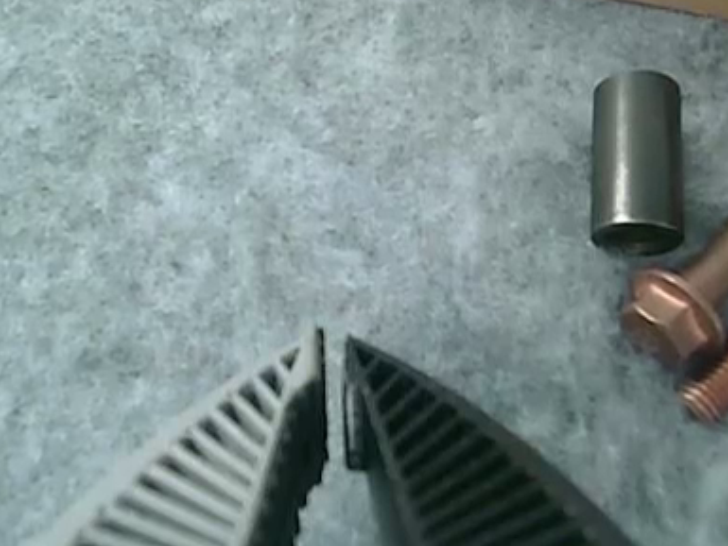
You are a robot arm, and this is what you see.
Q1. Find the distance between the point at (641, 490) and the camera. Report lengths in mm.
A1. Around 150 mm.

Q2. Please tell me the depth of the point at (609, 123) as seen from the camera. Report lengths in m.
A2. Around 0.165 m.

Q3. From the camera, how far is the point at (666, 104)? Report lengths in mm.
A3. Around 161 mm.

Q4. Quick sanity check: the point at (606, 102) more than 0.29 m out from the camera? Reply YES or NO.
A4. NO.

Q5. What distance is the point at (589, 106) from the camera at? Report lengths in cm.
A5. Around 18.0 cm.

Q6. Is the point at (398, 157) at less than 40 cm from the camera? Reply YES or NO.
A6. YES.

